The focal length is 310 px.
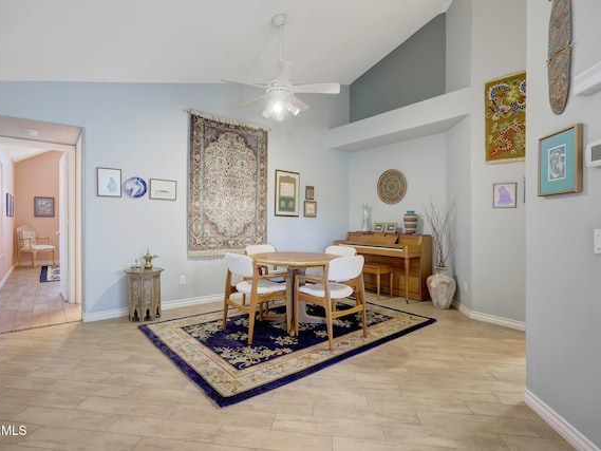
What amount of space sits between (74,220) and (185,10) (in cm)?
298

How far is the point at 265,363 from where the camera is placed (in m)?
2.44

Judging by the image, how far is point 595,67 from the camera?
4.68 ft

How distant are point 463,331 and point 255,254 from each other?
2376 millimetres

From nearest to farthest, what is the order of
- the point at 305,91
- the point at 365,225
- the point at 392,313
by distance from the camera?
the point at 305,91, the point at 392,313, the point at 365,225

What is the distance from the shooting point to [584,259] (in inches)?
61.5

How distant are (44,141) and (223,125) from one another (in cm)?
216

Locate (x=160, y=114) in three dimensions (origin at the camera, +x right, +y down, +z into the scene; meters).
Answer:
(-1.72, -1.36, 3.77)

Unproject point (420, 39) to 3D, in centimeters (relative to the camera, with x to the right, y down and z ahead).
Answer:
(180, -280, 480)

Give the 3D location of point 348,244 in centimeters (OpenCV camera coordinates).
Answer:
(77, 31, 516)

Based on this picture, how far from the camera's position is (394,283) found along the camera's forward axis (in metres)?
4.83

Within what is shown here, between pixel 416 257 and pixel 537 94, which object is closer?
pixel 537 94

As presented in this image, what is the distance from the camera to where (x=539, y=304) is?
1895mm

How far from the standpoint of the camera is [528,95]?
80.6 inches

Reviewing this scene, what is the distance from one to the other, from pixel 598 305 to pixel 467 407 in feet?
3.08

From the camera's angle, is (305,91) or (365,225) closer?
(305,91)

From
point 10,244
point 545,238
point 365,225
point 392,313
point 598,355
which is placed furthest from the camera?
point 10,244

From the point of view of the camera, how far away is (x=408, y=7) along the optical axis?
414cm

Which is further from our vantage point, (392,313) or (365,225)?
(365,225)

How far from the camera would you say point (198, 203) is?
4.09 meters

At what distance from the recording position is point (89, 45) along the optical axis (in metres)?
2.70

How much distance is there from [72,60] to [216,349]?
294 centimetres

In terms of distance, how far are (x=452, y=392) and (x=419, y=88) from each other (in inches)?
168
